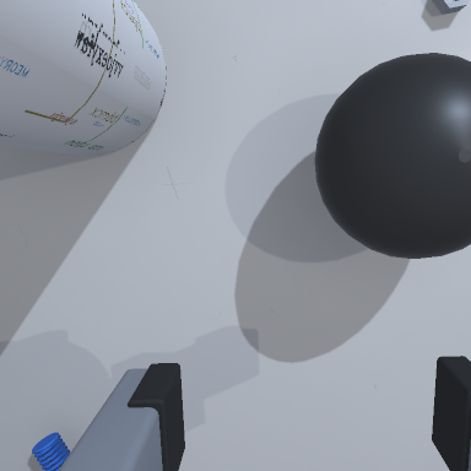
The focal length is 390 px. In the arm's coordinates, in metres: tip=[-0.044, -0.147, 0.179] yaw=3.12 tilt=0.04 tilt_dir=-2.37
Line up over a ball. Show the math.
Ball: at (422, 156)
Going straight down, the gripper lands at: (286, 303)
Offset right in the image ≈ 0.032 m
Offset up in the image ≈ 0.063 m
Image right, in the arm's axes = (cos(yaw), sin(yaw)) = (cos(3.12), sin(3.12)) = (-1.000, 0.022)
Image up, in the arm's axes = (-sin(yaw), cos(yaw)) = (-0.022, -1.000)
Move = offset right × image right + offset up × image up = 0.032 × (-1.000, 0.022) + 0.063 × (-0.022, -1.000) = (-0.033, -0.062) m
Target = tip + move = (-0.044, -0.147) + (-0.033, -0.062) = (-0.077, -0.209) m
Length of the move = √((-0.033)² + (-0.062)²) = 0.070 m
Lined up already (within 0.02 m)? 0.070 ≥ 0.02, so no
